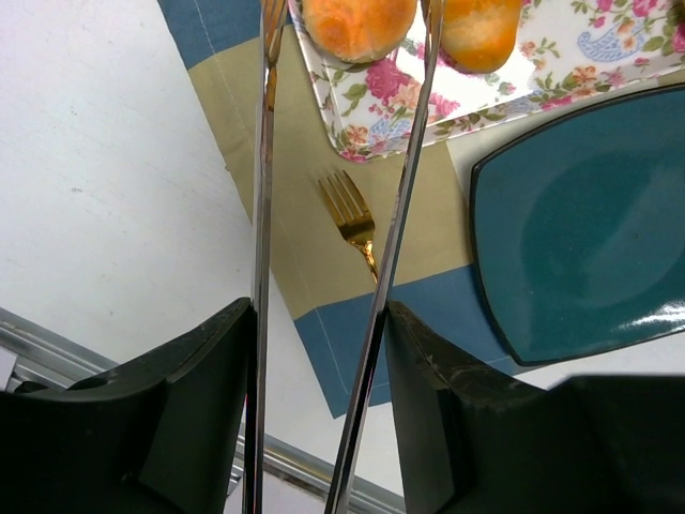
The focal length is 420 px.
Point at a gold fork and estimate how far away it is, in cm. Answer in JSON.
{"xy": [353, 220], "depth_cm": 31.2}
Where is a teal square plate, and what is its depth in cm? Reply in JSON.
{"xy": [578, 236], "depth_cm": 29.8}
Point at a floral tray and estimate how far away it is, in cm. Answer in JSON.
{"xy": [385, 96], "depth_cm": 28.0}
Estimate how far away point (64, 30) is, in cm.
27.6
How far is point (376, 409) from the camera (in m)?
0.38
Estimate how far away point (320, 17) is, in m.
0.24
